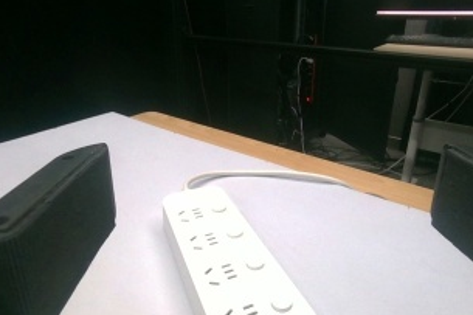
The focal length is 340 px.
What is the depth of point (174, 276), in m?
0.292
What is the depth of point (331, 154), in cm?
215.2
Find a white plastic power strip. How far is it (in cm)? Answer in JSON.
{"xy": [241, 287], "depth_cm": 24.4}
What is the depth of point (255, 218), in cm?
37.7
